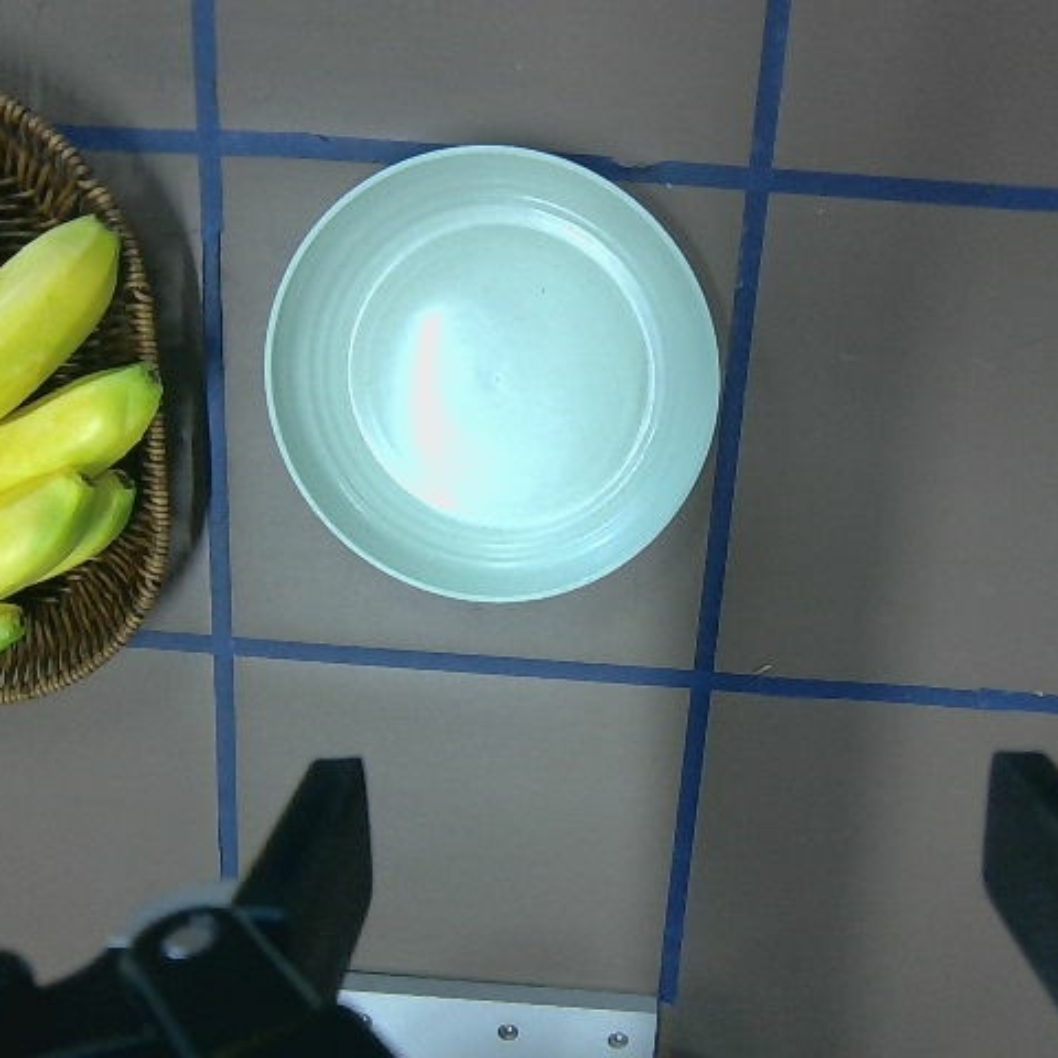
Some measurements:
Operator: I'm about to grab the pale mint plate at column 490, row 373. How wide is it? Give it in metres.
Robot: About 0.197m across.
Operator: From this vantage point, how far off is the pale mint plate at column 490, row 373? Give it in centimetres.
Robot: 46.6cm or so.
